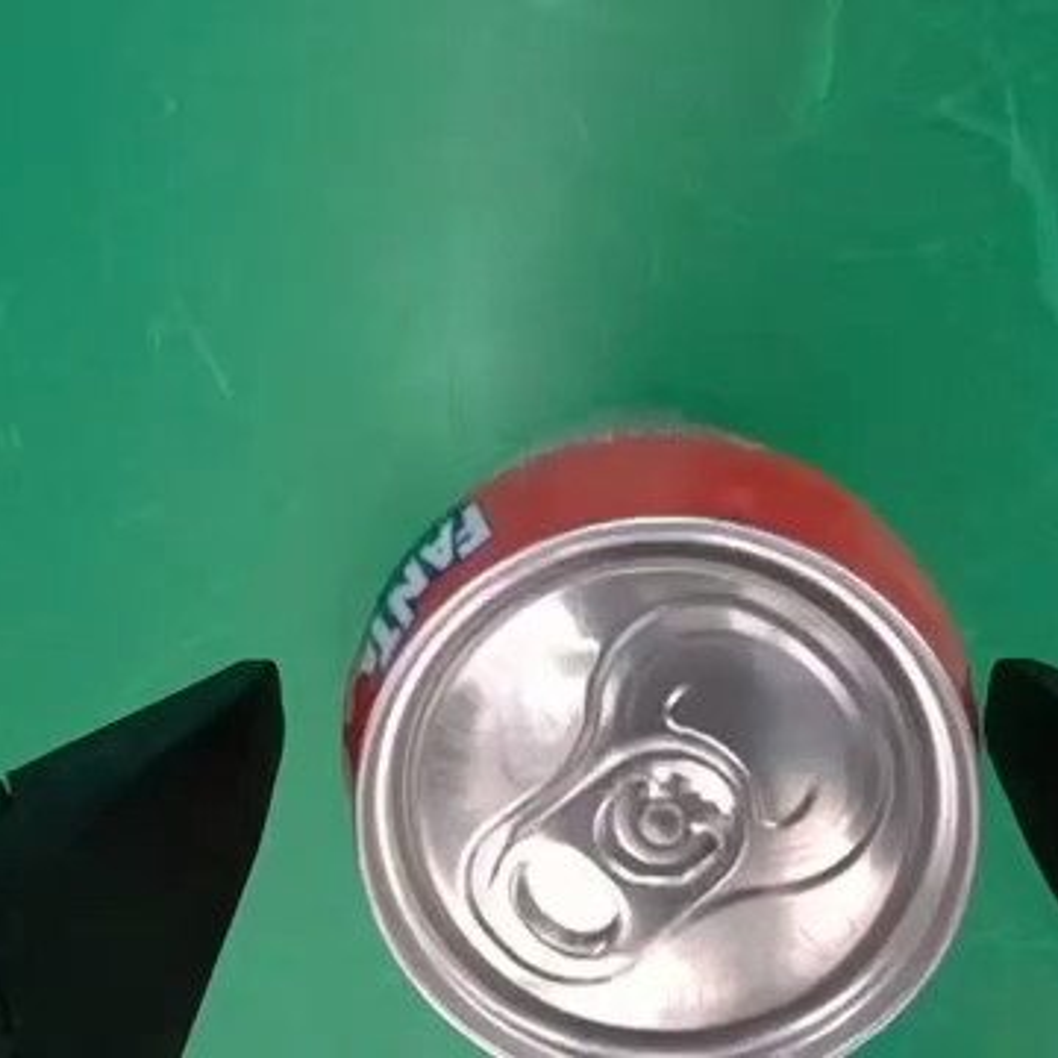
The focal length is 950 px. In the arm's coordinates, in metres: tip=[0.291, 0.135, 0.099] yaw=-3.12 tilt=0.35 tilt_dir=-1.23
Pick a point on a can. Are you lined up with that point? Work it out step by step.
Can: at (662, 750)
Spot straight below the gripper: (637, 703)
Error right in the picture ~ 0.003 m
Error up in the picture ~ -0.005 m
Picture right, in the arm's axes = (cos(yaw), sin(yaw)) = (cos(-3.12), sin(-3.12)) = (-1.000, -0.022)
Picture up, in the arm's axes = (-sin(yaw), cos(yaw)) = (0.022, -1.000)
Move = error right * picture right + error up * picture up = 0.003 * (-1.000, -0.022) + (-0.005) * (0.022, -1.000) = (-0.003, 0.005) m
Target = tip + move = (0.291, 0.135) + (-0.003, 0.005) = (0.288, 0.140) m
Distance to move = sqrt((-0.003)**2 + 0.005**2) = 0.006 m
Lined up (within 0.02 m)? 0.006 < 0.02, so yes
